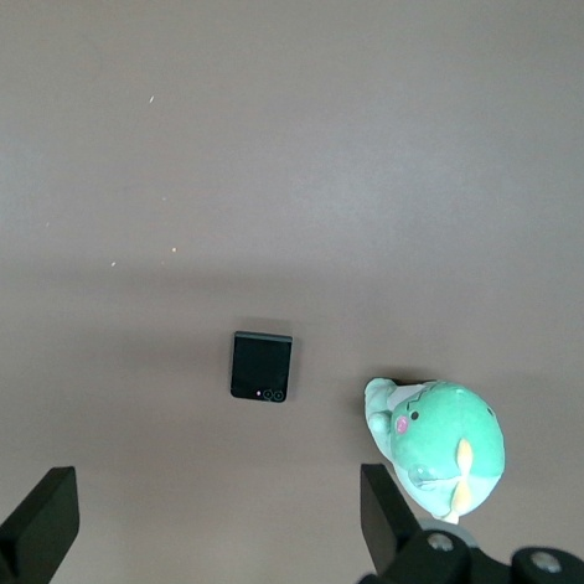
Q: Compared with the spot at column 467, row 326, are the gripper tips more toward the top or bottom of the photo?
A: bottom
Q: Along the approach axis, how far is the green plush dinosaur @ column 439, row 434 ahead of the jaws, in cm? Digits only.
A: 24.9
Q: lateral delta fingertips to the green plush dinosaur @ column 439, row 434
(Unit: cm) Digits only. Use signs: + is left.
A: -18.0
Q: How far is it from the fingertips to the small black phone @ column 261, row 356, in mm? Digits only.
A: 428
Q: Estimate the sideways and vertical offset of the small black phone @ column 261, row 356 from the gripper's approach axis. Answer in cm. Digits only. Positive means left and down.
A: -2.7, 5.9
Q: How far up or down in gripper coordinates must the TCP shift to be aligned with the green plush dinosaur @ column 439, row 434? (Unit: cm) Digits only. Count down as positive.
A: 8.9
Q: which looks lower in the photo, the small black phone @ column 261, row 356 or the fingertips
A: the fingertips
